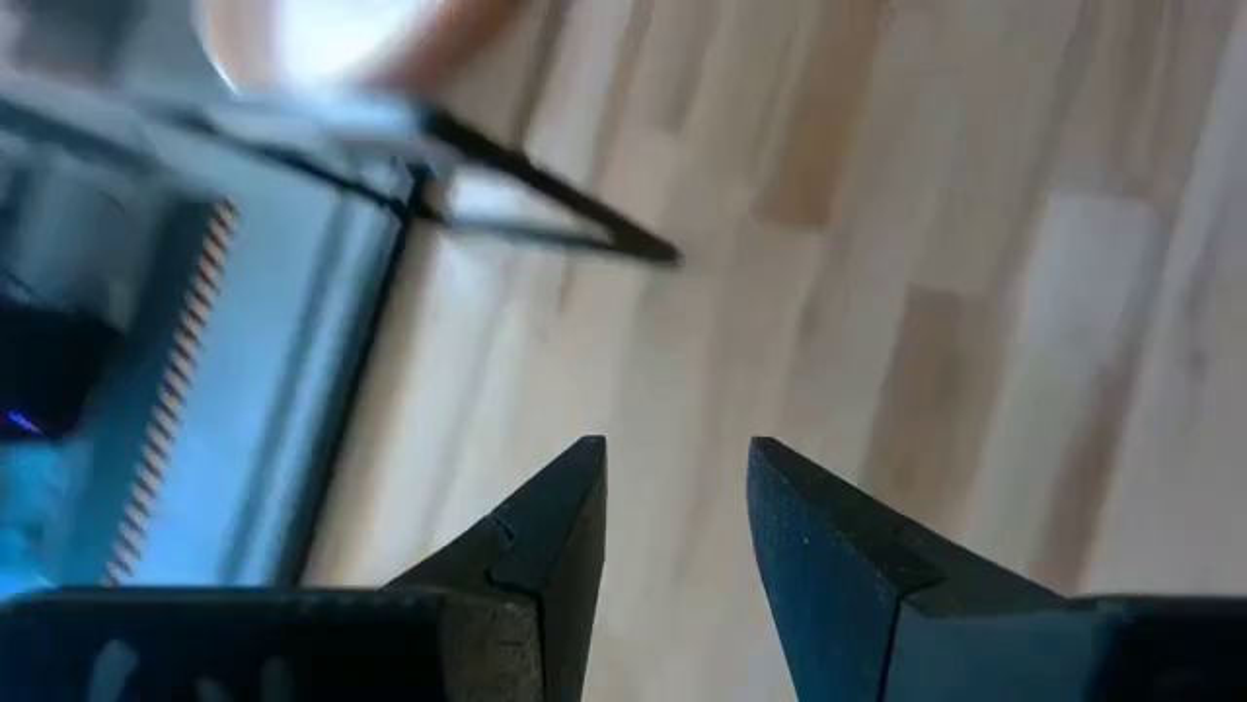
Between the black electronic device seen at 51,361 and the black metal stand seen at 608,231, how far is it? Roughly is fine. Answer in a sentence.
Going straight from the black metal stand seen at 608,231 to the black electronic device seen at 51,361 covers 293 cm.
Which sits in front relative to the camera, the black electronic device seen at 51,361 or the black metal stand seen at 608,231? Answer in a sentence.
Between the black metal stand seen at 608,231 and the black electronic device seen at 51,361, the nearer to the camera turns out to be the black metal stand.
